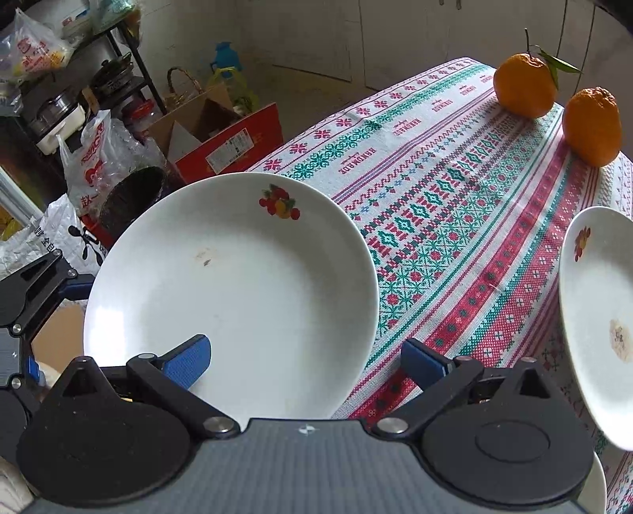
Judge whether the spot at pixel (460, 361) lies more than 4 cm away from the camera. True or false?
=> True
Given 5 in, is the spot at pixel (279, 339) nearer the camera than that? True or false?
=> False
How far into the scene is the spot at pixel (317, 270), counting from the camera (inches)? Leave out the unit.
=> 6.8
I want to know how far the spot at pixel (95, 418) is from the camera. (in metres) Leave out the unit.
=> 0.049
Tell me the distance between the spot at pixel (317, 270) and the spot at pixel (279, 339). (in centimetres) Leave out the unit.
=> 4.6
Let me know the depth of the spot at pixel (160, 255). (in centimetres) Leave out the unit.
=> 19.4
